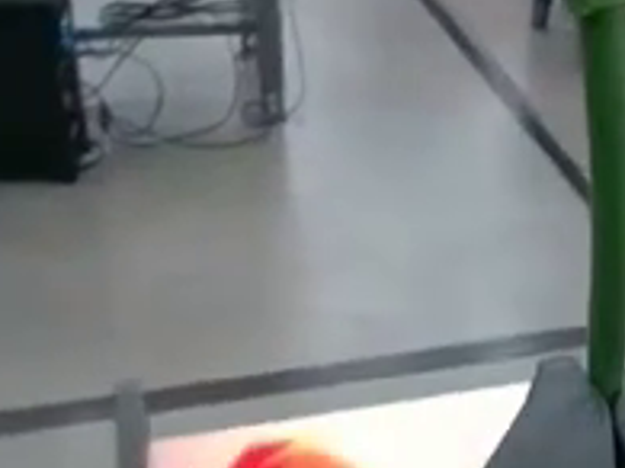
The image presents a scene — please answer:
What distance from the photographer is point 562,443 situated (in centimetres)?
8.3

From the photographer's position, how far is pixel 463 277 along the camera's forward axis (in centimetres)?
242.0

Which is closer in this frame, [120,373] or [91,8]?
[120,373]

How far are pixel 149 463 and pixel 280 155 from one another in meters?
2.583

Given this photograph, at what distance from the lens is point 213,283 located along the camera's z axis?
242.5cm

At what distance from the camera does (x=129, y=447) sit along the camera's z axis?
0.420m

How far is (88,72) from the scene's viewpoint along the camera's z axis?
3271mm

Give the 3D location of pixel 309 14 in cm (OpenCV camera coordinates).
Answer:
(0.3, -82.5, 398.7)

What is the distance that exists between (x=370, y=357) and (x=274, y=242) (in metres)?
0.524

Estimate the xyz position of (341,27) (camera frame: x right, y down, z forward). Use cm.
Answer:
(11.8, -75.6, 385.7)

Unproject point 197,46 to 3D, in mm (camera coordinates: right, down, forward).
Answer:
(-360, -617, 3560)

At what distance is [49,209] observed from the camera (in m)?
2.739

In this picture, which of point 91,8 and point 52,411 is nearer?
point 52,411

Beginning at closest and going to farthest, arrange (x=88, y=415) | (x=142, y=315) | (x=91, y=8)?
(x=88, y=415), (x=142, y=315), (x=91, y=8)

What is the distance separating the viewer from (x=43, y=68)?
2.706 m

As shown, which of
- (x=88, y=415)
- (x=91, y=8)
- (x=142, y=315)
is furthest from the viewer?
(x=91, y=8)

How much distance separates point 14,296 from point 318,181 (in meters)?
0.840

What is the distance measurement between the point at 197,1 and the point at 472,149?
0.949m

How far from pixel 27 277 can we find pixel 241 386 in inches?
25.50

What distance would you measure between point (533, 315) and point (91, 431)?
3.096 feet

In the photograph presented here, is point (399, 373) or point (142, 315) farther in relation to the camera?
point (142, 315)

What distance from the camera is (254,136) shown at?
121.91 inches

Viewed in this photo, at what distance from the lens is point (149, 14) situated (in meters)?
3.185
